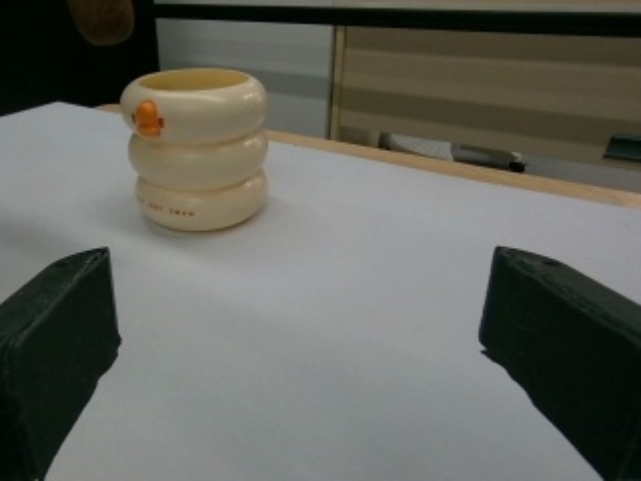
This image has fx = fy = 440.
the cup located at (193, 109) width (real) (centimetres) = 9.7
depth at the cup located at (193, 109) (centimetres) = 26.9
